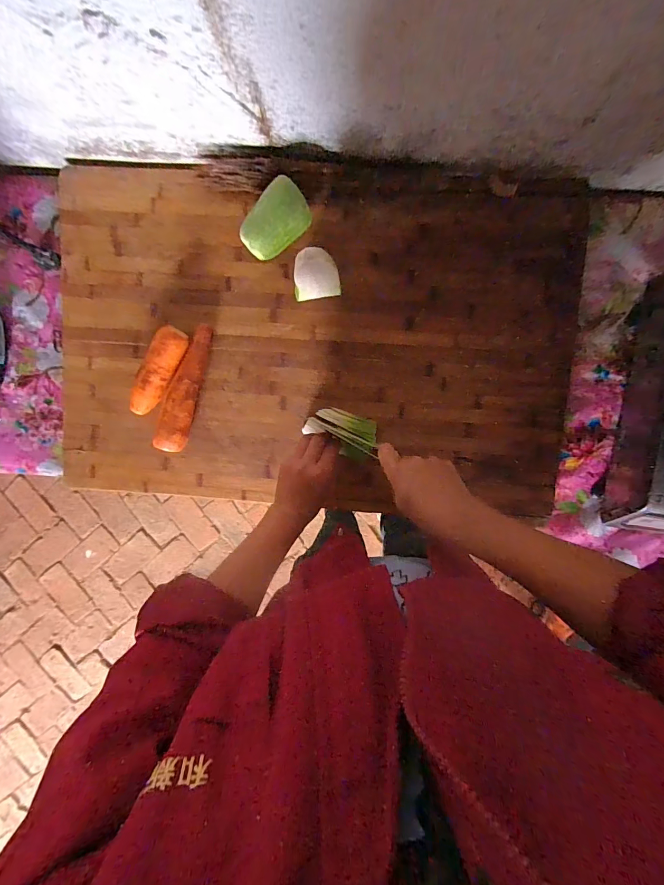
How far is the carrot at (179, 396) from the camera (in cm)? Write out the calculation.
Opposite edges: (201, 325), (167, 453)
True span ≈ 19.9 cm
Apparent span = √((201 − 167)² + (453 − 325)²) = 132 px
Focal length ≈ 370 px
Distance = focal length × true span / apparent span = 370 × 19.9 / 132 = 55.8 cm
